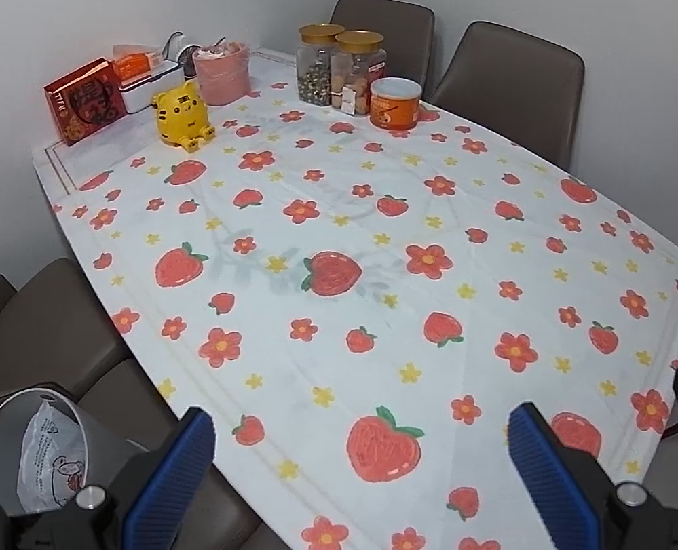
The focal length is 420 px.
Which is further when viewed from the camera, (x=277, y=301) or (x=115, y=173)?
(x=115, y=173)

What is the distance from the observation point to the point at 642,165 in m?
1.026

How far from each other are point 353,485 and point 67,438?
0.419 m

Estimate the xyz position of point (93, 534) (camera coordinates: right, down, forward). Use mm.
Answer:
(-51, 51, 61)

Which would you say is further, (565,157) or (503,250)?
(565,157)

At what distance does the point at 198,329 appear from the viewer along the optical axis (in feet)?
1.717

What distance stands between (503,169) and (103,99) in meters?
0.966

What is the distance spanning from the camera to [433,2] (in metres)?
1.240

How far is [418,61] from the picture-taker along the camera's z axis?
1260 millimetres

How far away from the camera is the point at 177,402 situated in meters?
0.455

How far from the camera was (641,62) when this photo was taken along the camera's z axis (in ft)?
2.785

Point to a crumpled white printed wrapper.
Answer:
(49, 462)

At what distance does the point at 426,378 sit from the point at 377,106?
58.1cm

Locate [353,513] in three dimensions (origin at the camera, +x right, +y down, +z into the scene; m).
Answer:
(0.013, 0.240, 0.372)

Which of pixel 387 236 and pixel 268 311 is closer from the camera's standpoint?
pixel 268 311

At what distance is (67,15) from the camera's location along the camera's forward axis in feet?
2.451

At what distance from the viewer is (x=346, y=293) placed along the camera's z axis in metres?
0.558

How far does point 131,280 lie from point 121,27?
0.809m
